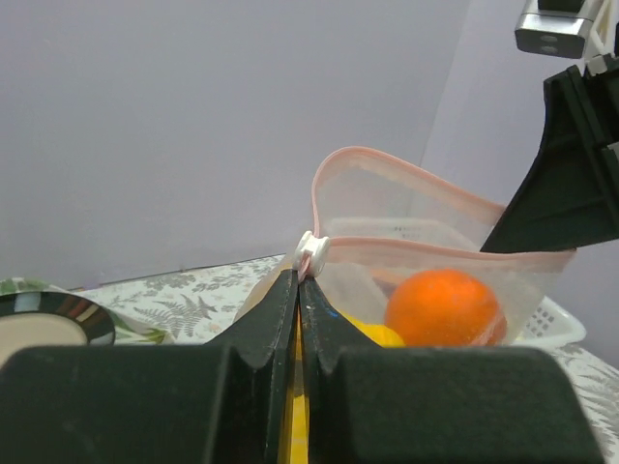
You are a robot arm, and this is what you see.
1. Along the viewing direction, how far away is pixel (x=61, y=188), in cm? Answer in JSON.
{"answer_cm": 52.8}
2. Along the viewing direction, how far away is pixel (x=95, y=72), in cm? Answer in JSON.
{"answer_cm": 49.1}
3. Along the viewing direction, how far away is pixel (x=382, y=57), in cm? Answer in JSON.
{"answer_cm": 71.8}
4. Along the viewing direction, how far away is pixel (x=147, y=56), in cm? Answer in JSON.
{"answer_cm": 51.4}
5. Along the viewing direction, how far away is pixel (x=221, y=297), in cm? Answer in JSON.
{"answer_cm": 60.9}
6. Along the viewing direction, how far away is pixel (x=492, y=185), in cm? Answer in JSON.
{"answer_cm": 77.0}
